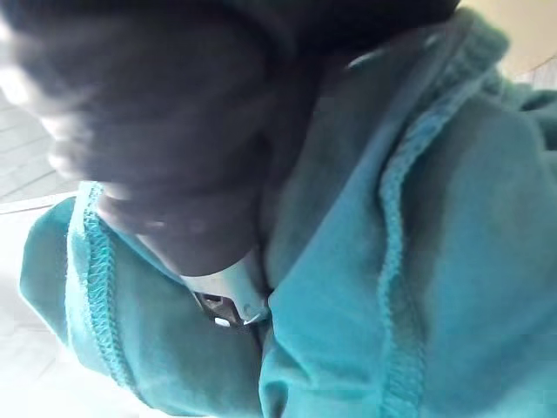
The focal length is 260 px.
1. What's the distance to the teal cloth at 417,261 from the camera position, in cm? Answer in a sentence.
The estimated depth of the teal cloth at 417,261 from the camera is 6.3 cm.
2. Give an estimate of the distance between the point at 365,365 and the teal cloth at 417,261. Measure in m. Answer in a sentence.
Measured in 3D, the distance from the point at 365,365 to the teal cloth at 417,261 is 0.031 m.
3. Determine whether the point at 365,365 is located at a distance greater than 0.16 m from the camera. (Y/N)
N
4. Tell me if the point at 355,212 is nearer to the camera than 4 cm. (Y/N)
N
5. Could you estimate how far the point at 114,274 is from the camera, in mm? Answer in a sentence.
The distance between the lens and the point at 114,274 is 82 mm.
